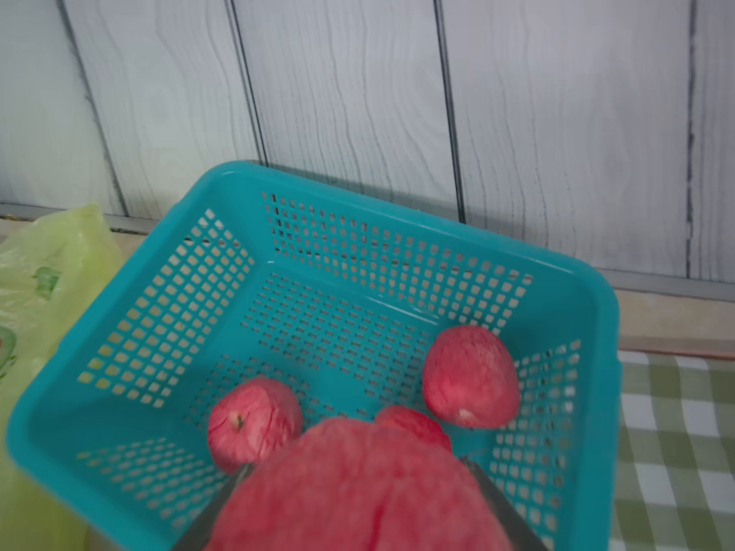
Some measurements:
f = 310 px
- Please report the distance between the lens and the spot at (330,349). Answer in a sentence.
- The spot at (330,349) is at a depth of 30.9 centimeters.
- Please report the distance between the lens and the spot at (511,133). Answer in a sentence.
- The spot at (511,133) is at a depth of 27.6 centimeters.
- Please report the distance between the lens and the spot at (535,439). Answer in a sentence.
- The spot at (535,439) is at a depth of 22.4 centimeters.
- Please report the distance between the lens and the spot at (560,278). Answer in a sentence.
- The spot at (560,278) is at a depth of 23.0 centimeters.
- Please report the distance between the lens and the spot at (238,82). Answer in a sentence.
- The spot at (238,82) is at a depth of 29.0 centimeters.
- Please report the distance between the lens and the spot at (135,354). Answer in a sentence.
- The spot at (135,354) is at a depth of 25.3 centimeters.
